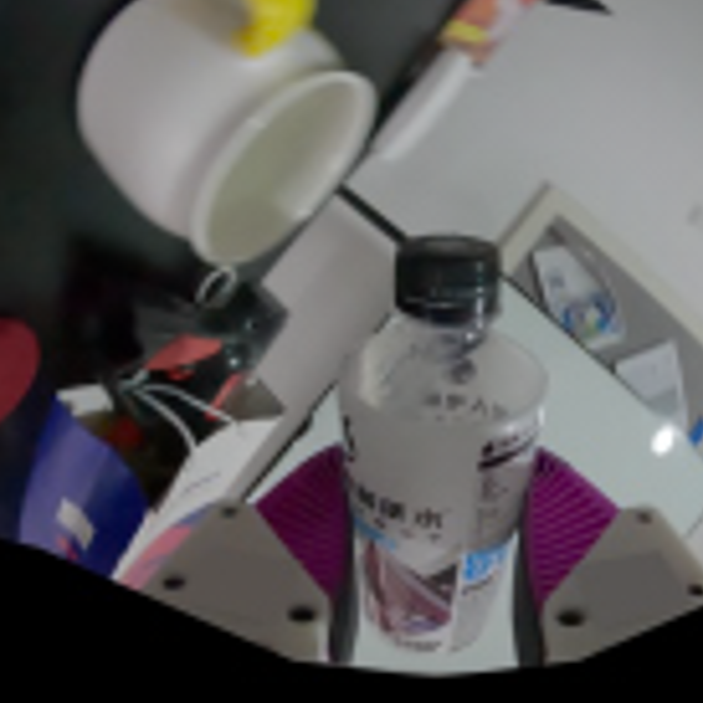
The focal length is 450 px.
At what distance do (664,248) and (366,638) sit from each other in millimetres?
1312

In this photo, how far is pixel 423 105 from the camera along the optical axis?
14.30 inches

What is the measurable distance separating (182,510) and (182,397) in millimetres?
169

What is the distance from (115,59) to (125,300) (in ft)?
0.517

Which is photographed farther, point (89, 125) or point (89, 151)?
point (89, 151)

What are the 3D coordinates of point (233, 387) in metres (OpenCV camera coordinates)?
(-0.106, 0.034, 0.392)

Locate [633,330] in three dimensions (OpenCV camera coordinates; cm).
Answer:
(77.2, -3.2, 106.9)

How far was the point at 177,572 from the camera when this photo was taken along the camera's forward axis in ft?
0.281

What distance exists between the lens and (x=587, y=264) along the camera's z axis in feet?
3.529

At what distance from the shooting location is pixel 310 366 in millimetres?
1204

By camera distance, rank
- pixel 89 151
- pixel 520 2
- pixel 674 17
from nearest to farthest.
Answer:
pixel 89 151, pixel 520 2, pixel 674 17

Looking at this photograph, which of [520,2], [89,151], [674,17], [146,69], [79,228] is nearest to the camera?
[146,69]

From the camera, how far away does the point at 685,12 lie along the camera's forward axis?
92.7 cm

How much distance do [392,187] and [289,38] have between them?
3.641 ft

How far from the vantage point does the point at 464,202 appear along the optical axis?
112.8 cm

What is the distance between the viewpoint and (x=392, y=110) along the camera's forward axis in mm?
386

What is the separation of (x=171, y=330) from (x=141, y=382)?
13.1cm

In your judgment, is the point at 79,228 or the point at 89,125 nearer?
the point at 89,125

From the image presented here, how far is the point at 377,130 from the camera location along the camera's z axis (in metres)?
0.396

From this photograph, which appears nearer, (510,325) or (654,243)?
(510,325)

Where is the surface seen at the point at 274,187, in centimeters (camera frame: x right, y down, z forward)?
(-3.3, -6.5, 17.3)

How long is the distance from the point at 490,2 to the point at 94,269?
1.350 ft

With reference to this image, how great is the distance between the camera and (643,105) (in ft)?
3.326
